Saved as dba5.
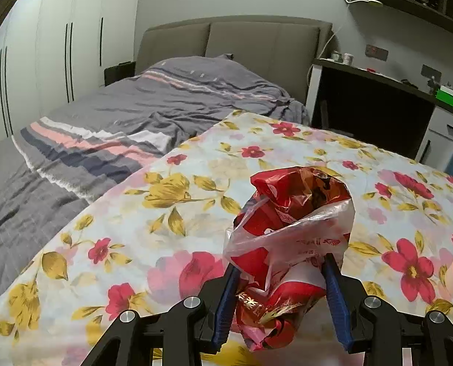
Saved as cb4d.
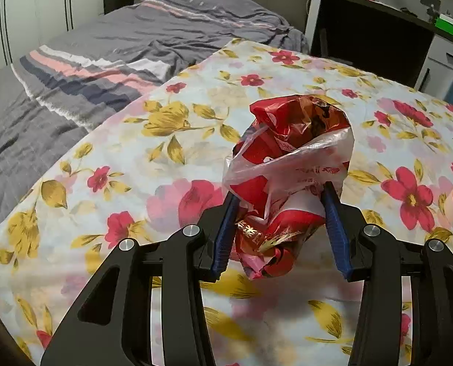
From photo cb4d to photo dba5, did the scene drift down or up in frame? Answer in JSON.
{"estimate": "down"}

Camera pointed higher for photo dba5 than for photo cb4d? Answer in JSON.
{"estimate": "yes"}

